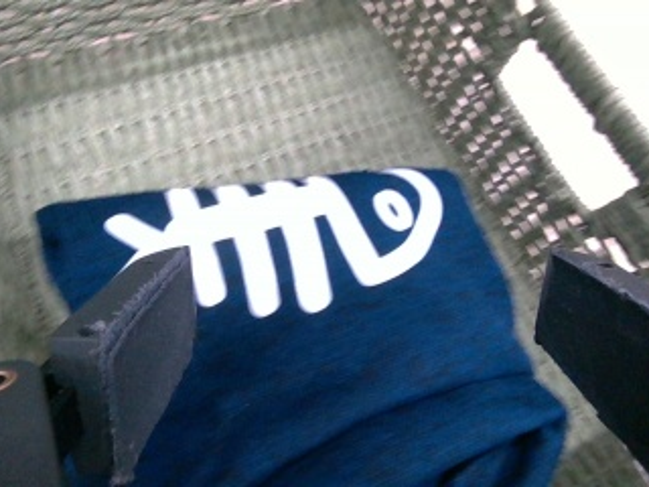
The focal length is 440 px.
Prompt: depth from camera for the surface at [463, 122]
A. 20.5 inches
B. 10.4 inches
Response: B. 10.4 inches

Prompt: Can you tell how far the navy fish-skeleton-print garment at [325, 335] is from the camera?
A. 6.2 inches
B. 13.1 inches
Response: A. 6.2 inches

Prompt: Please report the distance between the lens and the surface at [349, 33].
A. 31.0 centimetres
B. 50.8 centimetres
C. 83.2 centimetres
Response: A. 31.0 centimetres

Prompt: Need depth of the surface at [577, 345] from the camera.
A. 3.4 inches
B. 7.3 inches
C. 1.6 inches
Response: A. 3.4 inches

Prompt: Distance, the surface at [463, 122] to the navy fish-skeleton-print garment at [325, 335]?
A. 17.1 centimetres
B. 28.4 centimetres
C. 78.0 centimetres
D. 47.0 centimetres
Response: A. 17.1 centimetres

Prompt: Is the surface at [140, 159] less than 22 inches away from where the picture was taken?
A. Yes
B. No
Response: A. Yes

